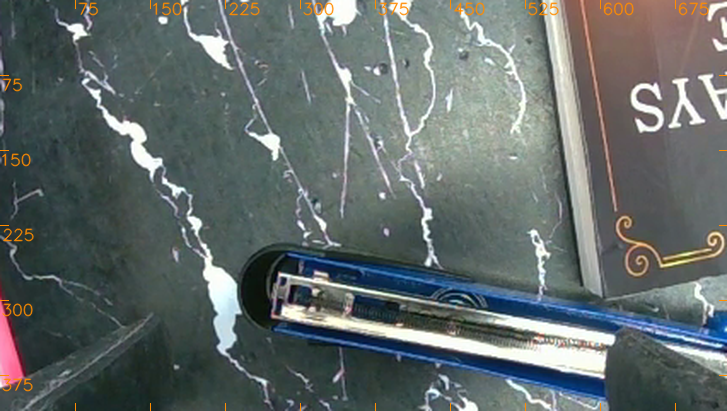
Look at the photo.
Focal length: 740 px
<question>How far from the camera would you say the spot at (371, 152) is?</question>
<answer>Around 229 mm.</answer>
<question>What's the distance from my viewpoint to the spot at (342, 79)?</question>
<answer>Around 230 mm.</answer>
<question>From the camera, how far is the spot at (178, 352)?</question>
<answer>Around 239 mm.</answer>
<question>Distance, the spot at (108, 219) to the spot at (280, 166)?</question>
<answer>Around 59 mm.</answer>
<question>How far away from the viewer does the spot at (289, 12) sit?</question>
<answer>Around 231 mm.</answer>
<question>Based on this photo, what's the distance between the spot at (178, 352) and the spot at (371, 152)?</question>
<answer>Around 90 mm.</answer>
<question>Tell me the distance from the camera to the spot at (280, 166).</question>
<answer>Around 233 mm.</answer>
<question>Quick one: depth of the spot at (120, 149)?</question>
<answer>Around 240 mm.</answer>
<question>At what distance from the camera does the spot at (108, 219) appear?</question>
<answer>Around 241 mm.</answer>
